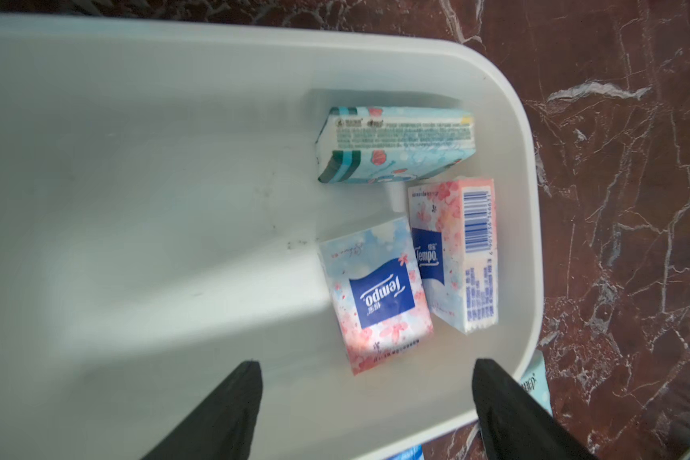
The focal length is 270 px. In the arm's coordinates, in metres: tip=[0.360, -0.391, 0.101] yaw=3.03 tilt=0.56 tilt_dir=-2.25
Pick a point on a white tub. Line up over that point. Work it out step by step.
White tub: pixel (157, 209)
Where the gripper would land: (334, 317)
Gap right in the image ≈ -0.088 m
Gap up in the image ≈ 0.057 m
Image right, in the arm's axes = (cos(yaw), sin(yaw)) = (cos(3.03), sin(3.03)) = (-0.994, 0.111)
Image up, in the arm's axes = (-sin(yaw), cos(yaw)) = (-0.111, -0.994)
Move = gap right * image right + gap up * image up = -0.088 * (-0.994, 0.111) + 0.057 * (-0.111, -0.994) = (0.081, -0.066) m
New position = tip + move = (0.360, -0.391) + (0.081, -0.066) = (0.441, -0.457) m
Distance to move = sqrt(0.081^2 + (-0.066)^2) = 0.104 m
Lined up already (within 0.02 m)? 0.104 >= 0.02, so no
